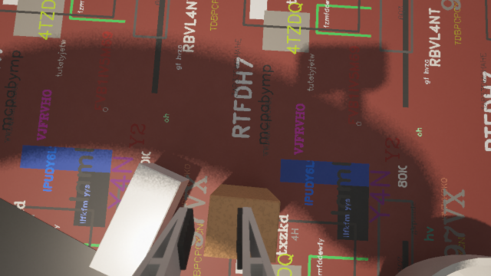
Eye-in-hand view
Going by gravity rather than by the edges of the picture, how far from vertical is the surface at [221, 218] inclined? Around 90°
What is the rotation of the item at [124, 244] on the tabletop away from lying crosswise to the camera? Around 66°
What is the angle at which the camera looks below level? Around 85°
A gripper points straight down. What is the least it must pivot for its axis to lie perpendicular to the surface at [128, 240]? Around 0°
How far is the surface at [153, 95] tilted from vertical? Around 90°
